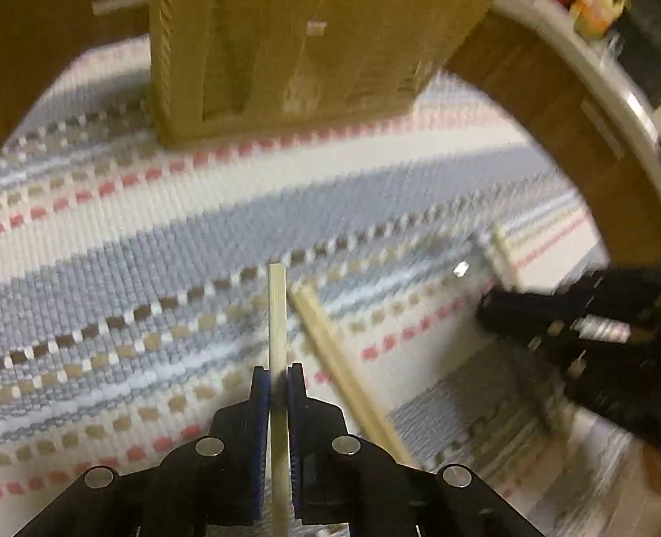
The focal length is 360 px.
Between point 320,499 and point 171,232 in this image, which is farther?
point 171,232

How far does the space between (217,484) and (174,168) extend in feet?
0.511

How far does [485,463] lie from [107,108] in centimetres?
30.8

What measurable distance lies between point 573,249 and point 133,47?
0.410 meters

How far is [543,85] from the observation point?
0.635 metres

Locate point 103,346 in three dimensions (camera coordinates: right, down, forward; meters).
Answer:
(-0.096, 0.033, 0.127)

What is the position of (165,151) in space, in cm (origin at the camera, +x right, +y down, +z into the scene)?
(-8.7, -6.5, 17.1)

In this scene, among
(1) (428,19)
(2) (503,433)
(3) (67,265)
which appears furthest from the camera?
(2) (503,433)

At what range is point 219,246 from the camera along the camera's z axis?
0.163 meters

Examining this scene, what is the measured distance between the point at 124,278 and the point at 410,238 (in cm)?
15.6

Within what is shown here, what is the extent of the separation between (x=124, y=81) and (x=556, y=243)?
0.360 m

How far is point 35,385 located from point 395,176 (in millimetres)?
230

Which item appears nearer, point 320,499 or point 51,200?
point 320,499

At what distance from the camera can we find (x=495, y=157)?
282mm

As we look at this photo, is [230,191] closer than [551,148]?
Yes

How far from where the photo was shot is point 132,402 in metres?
0.124

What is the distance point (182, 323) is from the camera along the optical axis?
144 millimetres

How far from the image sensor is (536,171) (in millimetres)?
306

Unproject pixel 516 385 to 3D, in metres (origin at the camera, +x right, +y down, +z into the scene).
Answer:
(0.124, 0.073, 0.200)

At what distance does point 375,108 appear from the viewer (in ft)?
0.733

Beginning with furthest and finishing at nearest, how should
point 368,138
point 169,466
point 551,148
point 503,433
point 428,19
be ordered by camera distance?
1. point 551,148
2. point 368,138
3. point 503,433
4. point 428,19
5. point 169,466

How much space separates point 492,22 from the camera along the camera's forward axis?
51.7 centimetres

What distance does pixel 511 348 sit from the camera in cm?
20.9
